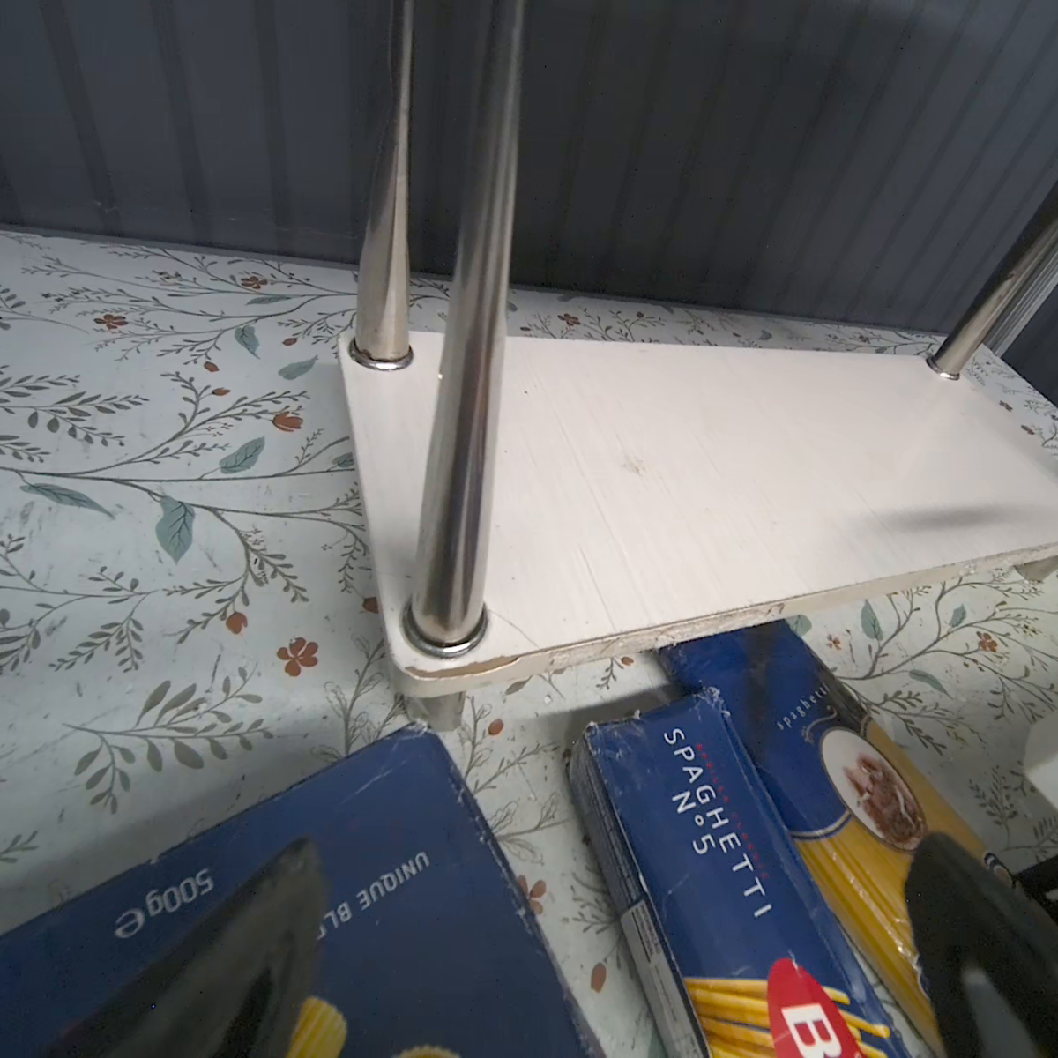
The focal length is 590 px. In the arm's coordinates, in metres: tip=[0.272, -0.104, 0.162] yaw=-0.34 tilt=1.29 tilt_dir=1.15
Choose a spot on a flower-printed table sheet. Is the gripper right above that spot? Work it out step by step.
Flower-printed table sheet: pixel (78, 651)
Where the gripper would land: (531, 990)
Error right in the picture ≈ -0.180 m
Error up in the picture ≈ 0.108 m
Picture right, in the arm's axes = (cos(yaw), sin(yaw)) = (cos(-0.34), sin(-0.34)) = (0.943, -0.333)
Picture up, in the arm's axes = (-sin(yaw), cos(yaw)) = (0.333, 0.943)
Move = error right * picture right + error up * picture up = -0.180 * (0.943, -0.333) + 0.108 * (0.333, 0.943) = (-0.134, 0.162) m
Goal = tip + move = (0.272, -0.104) + (-0.134, 0.162) = (0.138, 0.058) m
Length of the move = sqrt((-0.134)^2 + 0.162^2) = 0.210 m
Lined up (within 0.02 m)? 0.210 >= 0.02, so no
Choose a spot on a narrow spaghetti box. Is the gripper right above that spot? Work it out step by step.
Narrow spaghetti box: pixel (753, 982)
Where the gripper would land: (531, 990)
Error right in the picture ≈ 0.077 m
Error up in the picture ≈ 0.010 m
Picture right, in the arm's axes = (cos(yaw), sin(yaw)) = (cos(-0.34), sin(-0.34)) = (0.943, -0.333)
Picture up, in the arm's axes = (-sin(yaw), cos(yaw)) = (0.333, 0.943)
Move = error right * picture right + error up * picture up = 0.077 * (0.943, -0.333) + 0.010 * (0.333, 0.943) = (0.076, -0.016) m
Goal = tip + move = (0.272, -0.104) + (0.076, -0.016) = (0.348, -0.120) m
Length of the move = sqrt(0.076^2 + (-0.016)^2) = 0.078 m
Lined up (within 0.02 m)? 0.078 >= 0.02, so no
